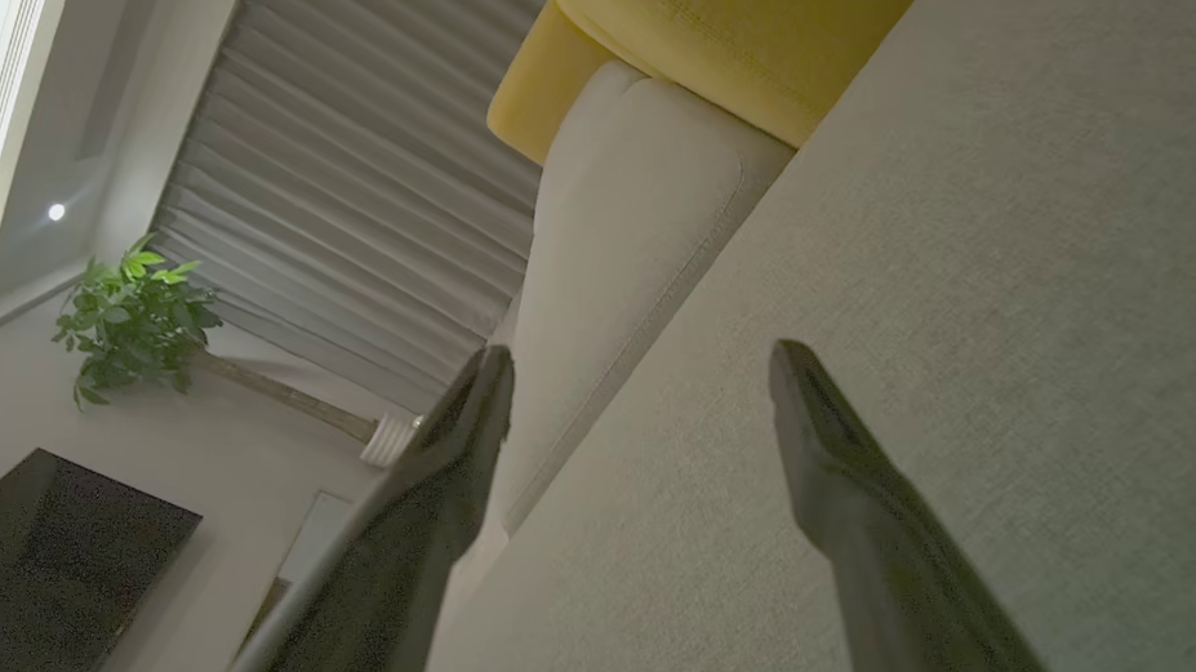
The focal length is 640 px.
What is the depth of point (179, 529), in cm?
266.5
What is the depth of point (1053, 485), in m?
0.17
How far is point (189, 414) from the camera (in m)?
3.27
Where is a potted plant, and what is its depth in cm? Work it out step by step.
Location: (137, 312)
Endpoints: (66, 349), (217, 293)
Span in pixels = √((217 − 66)² + (349 − 293)²) = 161 px
Physical span ≈ 77.0 cm
Depth = focal length × physical span / span in pixels = 640 × 77.0 / 161 = 306.1 cm
